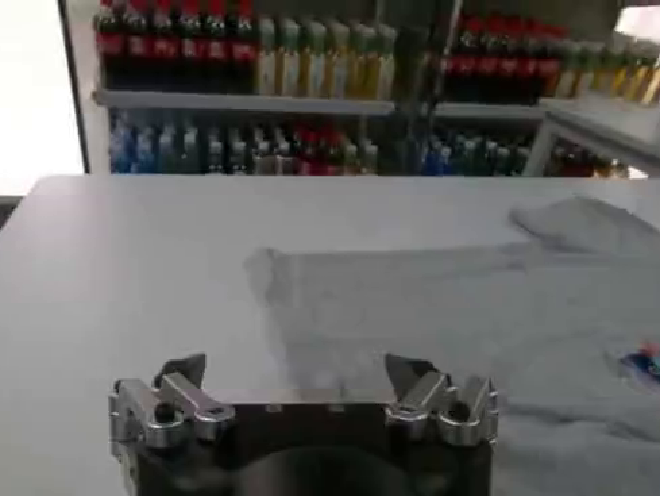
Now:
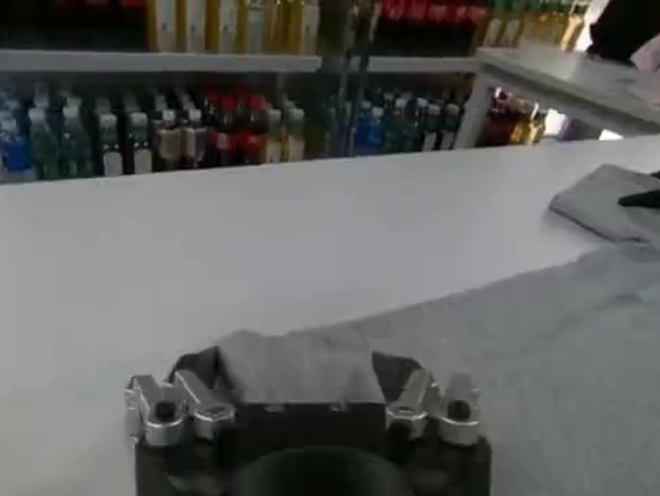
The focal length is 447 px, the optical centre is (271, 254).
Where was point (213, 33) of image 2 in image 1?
[305, 82]
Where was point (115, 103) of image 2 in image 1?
[222, 133]
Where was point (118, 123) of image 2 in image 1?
[223, 149]
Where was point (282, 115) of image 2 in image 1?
[358, 150]
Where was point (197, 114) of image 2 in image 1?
[286, 145]
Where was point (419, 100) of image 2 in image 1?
[488, 143]
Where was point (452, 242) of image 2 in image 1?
[418, 227]
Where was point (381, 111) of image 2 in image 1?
[449, 150]
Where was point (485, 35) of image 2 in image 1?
[556, 86]
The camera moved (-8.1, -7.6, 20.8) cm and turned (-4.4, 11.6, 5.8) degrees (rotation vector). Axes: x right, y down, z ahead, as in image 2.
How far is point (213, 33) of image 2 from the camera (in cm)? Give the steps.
In image 1: (305, 82)
Lens distortion: small
With the camera's turn undone = (305, 82) rotated by (4.4, -11.6, -5.8) degrees = (194, 41)
Shift in x = 194 − 213 = -19 px
Pixels from centre = 194 − 271 = -77 px
Depth = (focal length × move right − pixels from centre × move ahead) / shift = (447 × (-8.1) − (-77) × 20.8) / (-19) = (-3620.7 − (-1601.6)) / (-19) = -2019.1 / (-19) = 106.3 cm
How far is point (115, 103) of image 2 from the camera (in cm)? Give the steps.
In image 1: (222, 133)
Lens distortion: small
With the camera's turn undone = (222, 133) rotated by (4.4, -11.6, -5.8) degrees = (110, 99)
Shift in x = 110 − 115 = -5 px, too small to triangulate
Depth by eye ≈ 113.2 cm
